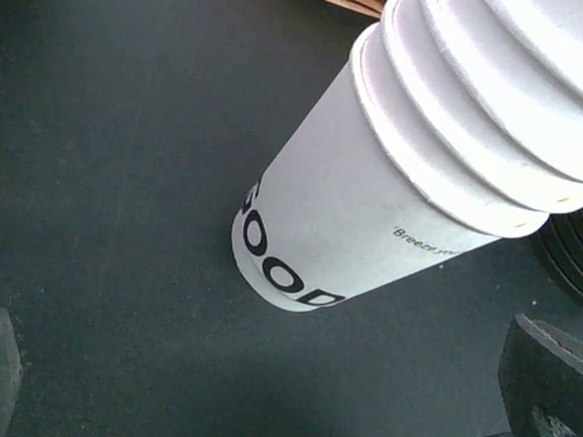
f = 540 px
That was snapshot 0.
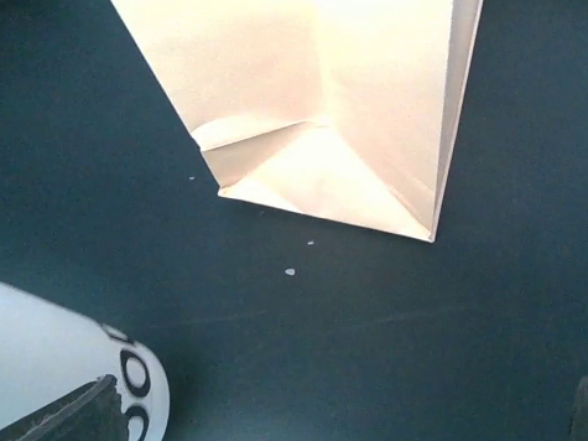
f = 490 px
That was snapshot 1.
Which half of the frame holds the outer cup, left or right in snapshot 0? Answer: Right.
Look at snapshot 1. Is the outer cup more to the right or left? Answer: Left.
